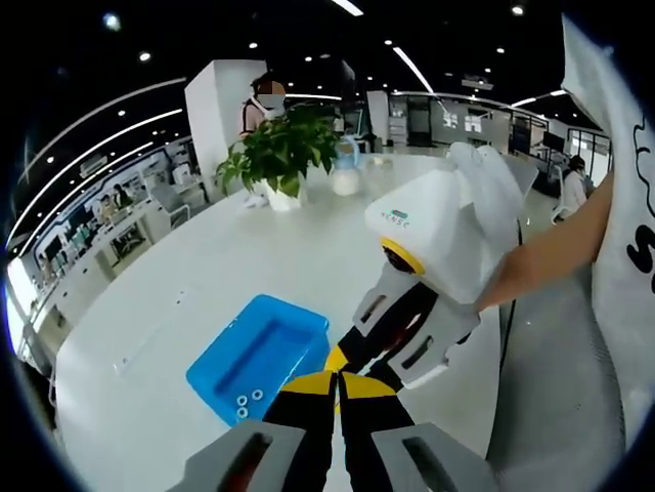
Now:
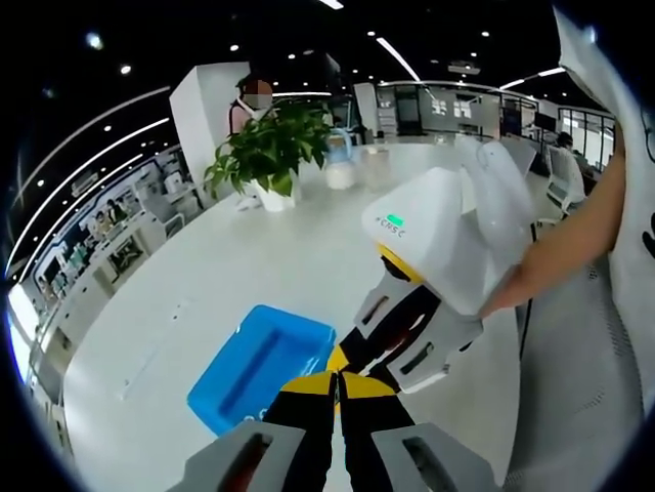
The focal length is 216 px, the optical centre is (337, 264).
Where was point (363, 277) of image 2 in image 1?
[359, 278]
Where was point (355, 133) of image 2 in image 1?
[365, 141]
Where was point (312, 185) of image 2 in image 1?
[318, 189]
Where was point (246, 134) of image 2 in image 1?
[259, 135]
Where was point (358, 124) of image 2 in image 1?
[368, 132]
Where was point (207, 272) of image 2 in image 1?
[212, 262]
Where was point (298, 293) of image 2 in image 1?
[297, 288]
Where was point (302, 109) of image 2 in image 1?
[314, 115]
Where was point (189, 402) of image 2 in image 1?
[188, 378]
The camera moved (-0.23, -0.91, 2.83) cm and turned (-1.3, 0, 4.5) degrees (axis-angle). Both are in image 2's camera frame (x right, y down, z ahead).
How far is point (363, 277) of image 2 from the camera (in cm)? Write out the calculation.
Match in image 1: (359, 278)
Lens distortion: small
With the camera's turn undone = (359, 278) rotated by (1.3, 0, -4.5) degrees = (360, 271)
Parallax in y = 271 - 277 = -6 px, too small to triangulate
Estimated depth ≈ 36.4 cm
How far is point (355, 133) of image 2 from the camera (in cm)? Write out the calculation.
Match in image 1: (365, 141)
Lens distortion: too large to triangulate
Estimated depth ≈ 165.3 cm
